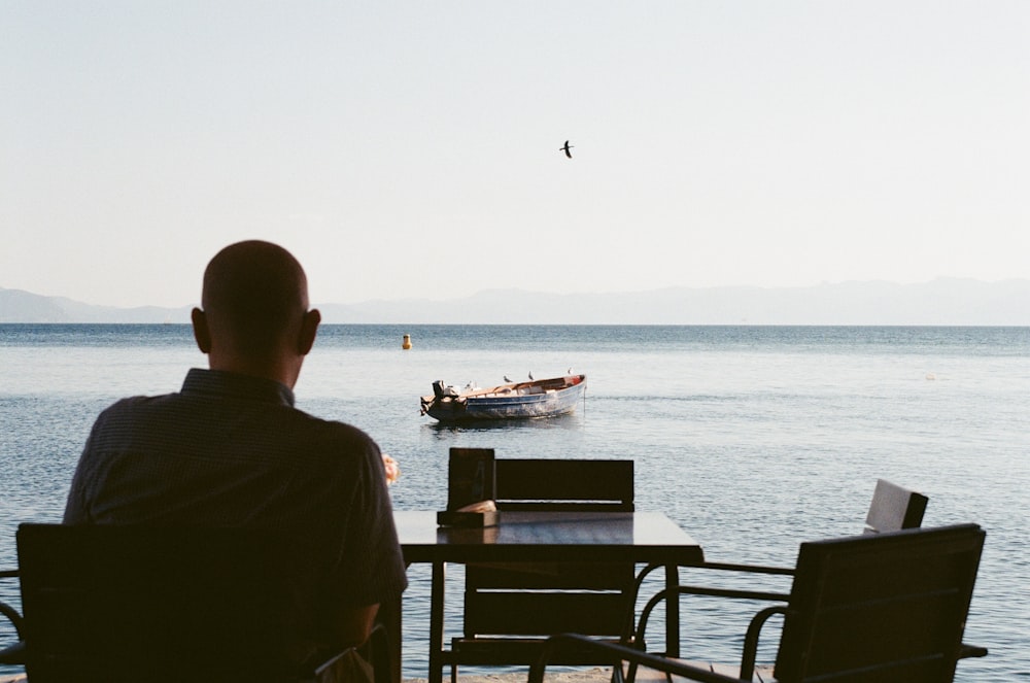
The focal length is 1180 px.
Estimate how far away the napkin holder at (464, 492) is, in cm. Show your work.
Edges: (467, 448), (467, 528)
Physical span ≈ 23.7 cm
Span in the image = 528 − 448 = 80 px
Distance from the camera = focal length × physical span ÷ span in the image = 1180 × 23.7 ÷ 80 = 349.6 cm
